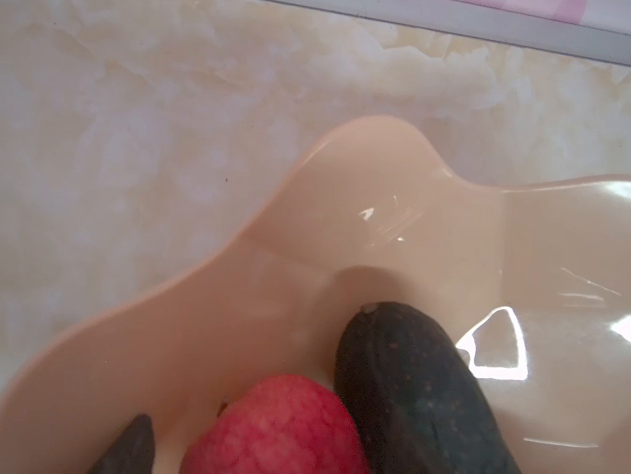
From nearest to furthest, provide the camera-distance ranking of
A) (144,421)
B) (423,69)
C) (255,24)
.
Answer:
(144,421), (255,24), (423,69)

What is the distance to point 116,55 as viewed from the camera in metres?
0.138

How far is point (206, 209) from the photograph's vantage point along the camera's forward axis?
0.142 meters

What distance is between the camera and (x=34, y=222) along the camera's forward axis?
121mm

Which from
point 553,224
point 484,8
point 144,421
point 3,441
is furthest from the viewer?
point 484,8

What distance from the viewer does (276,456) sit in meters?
0.079

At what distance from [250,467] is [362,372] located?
0.044m

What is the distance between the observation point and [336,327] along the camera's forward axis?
124 millimetres

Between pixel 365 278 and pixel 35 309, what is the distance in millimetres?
122

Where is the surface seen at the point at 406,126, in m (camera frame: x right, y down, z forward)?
(0.023, -0.027, 0.097)

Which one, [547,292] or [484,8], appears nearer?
[547,292]

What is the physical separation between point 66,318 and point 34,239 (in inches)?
1.22

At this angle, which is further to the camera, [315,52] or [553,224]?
[315,52]

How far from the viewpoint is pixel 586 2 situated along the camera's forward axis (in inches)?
9.24

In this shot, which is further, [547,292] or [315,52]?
[315,52]

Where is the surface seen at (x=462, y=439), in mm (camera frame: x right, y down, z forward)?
(39, 51, 101)

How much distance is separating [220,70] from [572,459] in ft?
0.692

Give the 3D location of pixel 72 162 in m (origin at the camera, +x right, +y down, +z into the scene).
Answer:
(-0.097, -0.028, 0.128)

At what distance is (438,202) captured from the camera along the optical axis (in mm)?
117

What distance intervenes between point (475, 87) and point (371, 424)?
0.544 ft

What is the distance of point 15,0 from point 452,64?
202 millimetres

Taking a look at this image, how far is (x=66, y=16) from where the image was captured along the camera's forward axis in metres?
0.133

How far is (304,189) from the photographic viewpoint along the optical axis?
0.095 metres
